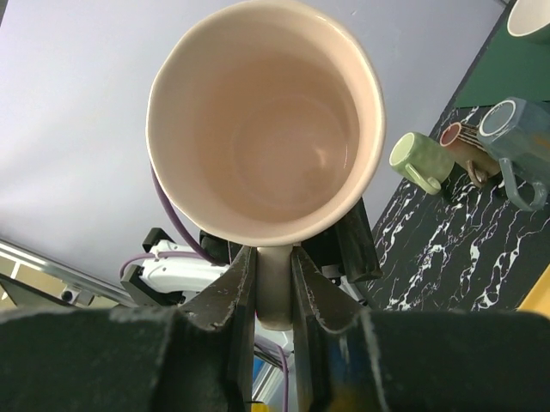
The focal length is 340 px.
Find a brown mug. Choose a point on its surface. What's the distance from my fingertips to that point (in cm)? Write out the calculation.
Where the fingertips would meet: at (274, 253), depth ≈ 14.9 cm
Brown mug: at (459, 139), depth ≈ 49.1 cm
Ahead = object depth - fingertip depth = 49.1 - 14.9 = 34.2 cm
Right of the fingertips ≈ 26.8 cm
Down from the fingertips ≈ -12.3 cm
Distance = sqrt(ahead^2 + right^2 + down^2) = sqrt(34.2^2 + 26.8^2 + (-12.3)^2) = 45.2 cm
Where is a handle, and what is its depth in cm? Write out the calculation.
Pixel: (430, 184)
Opposite edges: (405, 165), (438, 191)
Size in the image = sqrt((438 - 405)^2 + (191 - 165)^2) = 42 px
True size ≈ 7.4 cm
Distance from the camera = focal length * true size / size in the image = 340 * 7.4 / 42 = 59.9 cm
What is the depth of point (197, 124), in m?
0.146
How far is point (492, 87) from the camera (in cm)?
61.2
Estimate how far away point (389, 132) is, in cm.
77.9
